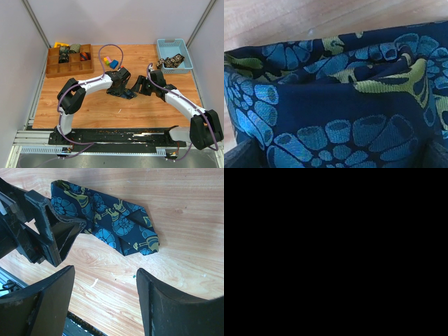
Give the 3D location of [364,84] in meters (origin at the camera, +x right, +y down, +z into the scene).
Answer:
(0.009, 0.000, 0.112)

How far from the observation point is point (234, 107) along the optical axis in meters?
0.135

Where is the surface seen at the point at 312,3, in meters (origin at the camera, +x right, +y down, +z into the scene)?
(-0.010, -0.036, 0.160)

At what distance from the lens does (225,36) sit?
17.2 centimetres

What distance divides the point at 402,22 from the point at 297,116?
0.069 meters

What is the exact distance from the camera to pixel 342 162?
0.403 feet

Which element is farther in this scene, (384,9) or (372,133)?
(384,9)

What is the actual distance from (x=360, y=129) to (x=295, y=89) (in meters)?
0.026

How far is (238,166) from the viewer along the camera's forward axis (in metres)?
0.119

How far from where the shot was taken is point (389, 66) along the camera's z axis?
0.422 ft

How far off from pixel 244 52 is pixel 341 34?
0.147ft

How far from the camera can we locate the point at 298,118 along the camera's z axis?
0.389 feet

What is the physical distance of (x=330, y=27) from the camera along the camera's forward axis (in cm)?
16.3

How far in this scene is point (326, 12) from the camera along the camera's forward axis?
0.527 ft

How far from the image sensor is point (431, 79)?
0.501ft

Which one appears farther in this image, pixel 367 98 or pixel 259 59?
pixel 259 59

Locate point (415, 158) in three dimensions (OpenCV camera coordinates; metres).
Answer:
(0.030, 0.029, 0.132)

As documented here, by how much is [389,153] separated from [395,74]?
29mm

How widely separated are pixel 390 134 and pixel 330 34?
0.205 ft

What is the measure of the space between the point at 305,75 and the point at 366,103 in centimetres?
4.0

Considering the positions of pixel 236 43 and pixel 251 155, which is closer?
pixel 251 155
